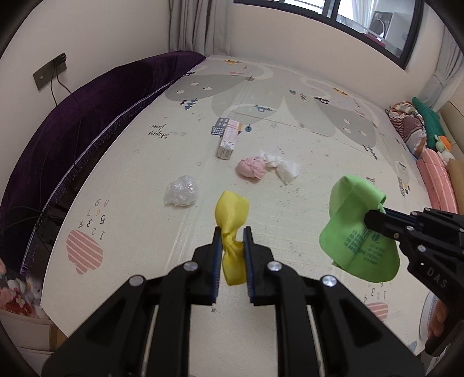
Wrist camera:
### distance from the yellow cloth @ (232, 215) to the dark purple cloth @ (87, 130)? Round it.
63 centimetres

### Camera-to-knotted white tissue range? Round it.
47 centimetres

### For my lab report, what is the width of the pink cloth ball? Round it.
8 centimetres

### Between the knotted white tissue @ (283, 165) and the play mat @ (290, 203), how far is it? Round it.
10 centimetres

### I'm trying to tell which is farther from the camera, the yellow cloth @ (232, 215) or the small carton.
the small carton

